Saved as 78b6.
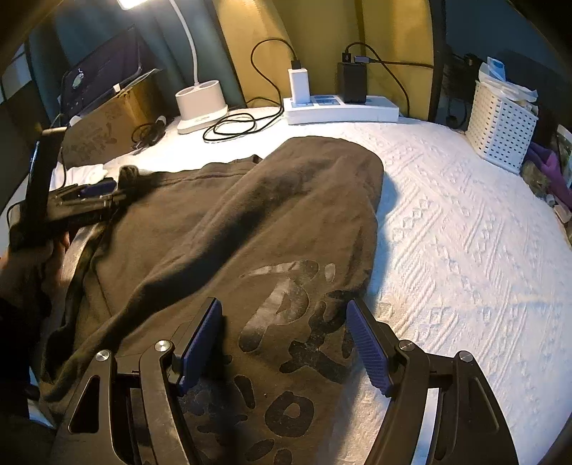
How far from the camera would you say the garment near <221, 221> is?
6.2 inches
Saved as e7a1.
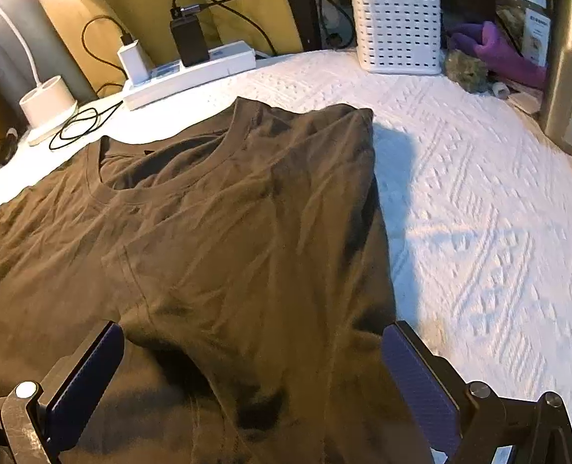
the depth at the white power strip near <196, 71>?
13.8 inches
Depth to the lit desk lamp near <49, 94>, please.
14.1 inches
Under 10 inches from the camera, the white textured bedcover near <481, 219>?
yes
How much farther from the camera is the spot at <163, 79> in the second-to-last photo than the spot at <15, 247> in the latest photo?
4.0 inches
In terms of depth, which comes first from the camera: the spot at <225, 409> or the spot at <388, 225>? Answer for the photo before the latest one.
the spot at <225, 409>
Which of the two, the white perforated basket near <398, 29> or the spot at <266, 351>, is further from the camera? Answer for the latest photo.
the white perforated basket near <398, 29>
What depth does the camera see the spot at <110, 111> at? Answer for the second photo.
14.5 inches
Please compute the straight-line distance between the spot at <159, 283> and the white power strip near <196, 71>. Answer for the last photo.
11.9 inches
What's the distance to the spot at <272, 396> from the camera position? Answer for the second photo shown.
4.8 inches
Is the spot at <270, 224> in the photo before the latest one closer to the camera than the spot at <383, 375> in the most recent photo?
no
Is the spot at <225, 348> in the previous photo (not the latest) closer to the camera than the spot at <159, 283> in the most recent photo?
yes
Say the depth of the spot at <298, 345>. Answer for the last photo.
5.4 inches
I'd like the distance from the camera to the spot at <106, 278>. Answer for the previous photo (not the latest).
6.2 inches
